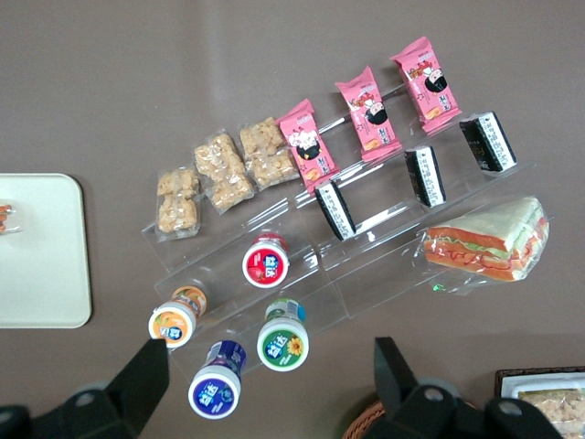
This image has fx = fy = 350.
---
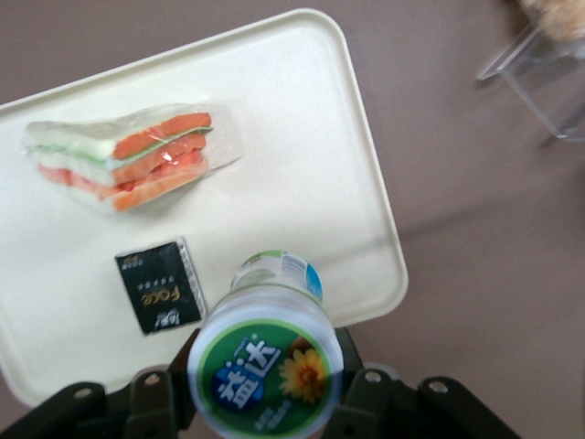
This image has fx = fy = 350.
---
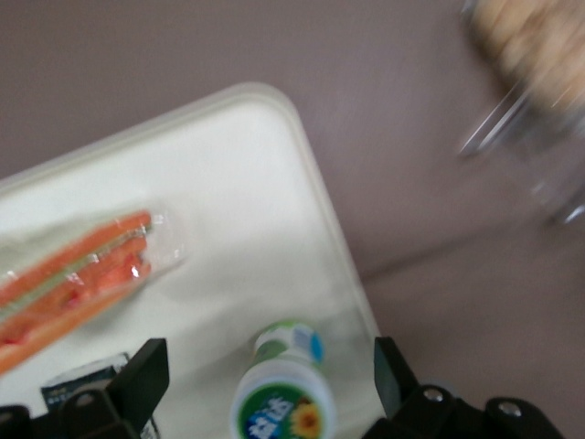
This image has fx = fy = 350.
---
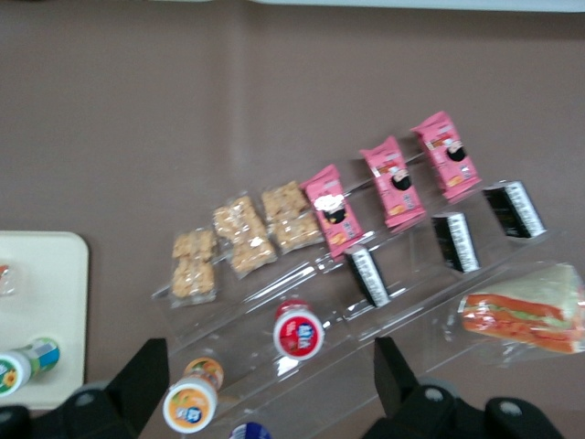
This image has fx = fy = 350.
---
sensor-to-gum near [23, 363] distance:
46.7 cm
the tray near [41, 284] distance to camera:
54.4 cm
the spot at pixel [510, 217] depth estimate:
45.4 cm
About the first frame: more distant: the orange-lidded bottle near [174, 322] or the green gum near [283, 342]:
the orange-lidded bottle
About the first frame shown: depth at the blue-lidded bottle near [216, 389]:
37.9 cm
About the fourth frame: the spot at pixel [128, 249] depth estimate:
55.4 cm
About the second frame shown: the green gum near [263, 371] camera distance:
12.3 cm
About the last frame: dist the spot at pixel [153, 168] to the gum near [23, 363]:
32.1 cm
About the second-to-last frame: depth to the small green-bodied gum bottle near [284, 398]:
17.6 cm
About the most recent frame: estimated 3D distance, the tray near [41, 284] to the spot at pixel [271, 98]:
46.5 cm
